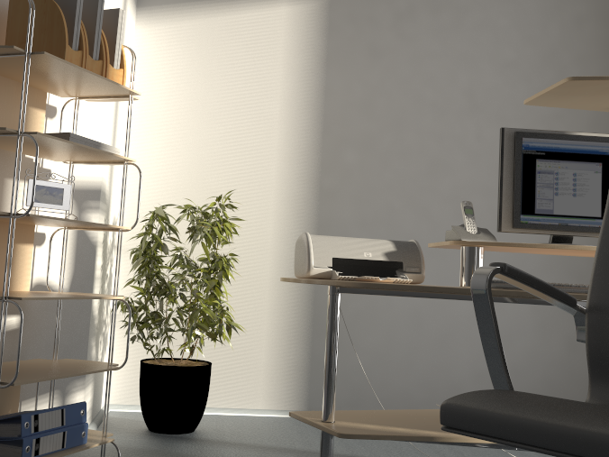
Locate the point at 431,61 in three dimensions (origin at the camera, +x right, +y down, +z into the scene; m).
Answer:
(0.72, -0.94, 4.48)

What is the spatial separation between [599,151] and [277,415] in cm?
223

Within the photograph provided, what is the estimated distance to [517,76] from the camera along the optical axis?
179 inches

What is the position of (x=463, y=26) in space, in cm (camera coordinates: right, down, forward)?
(91, -115, 452)

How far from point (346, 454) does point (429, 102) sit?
6.67 ft

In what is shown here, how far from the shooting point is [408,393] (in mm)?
4367

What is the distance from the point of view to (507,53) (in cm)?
454

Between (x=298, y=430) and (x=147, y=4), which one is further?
(x=147, y=4)

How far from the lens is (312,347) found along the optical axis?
4316mm

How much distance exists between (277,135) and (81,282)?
148cm

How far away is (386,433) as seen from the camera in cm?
246

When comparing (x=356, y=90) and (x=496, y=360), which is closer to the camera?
(x=496, y=360)

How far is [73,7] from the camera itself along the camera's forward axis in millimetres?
2662

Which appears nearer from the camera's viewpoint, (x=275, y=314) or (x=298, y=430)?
(x=298, y=430)

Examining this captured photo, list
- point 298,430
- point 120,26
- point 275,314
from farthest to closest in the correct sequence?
point 275,314 > point 298,430 > point 120,26

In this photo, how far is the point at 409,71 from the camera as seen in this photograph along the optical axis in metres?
4.47

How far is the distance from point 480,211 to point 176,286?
1.80 meters

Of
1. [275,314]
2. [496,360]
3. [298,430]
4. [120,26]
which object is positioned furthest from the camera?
[275,314]

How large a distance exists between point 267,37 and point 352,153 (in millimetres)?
799

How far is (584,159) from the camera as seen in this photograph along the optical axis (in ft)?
9.32

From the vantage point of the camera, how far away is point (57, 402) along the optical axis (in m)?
3.22

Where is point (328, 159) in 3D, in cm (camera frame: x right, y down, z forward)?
(13, -38, 438)

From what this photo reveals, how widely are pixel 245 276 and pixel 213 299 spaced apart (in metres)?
0.48
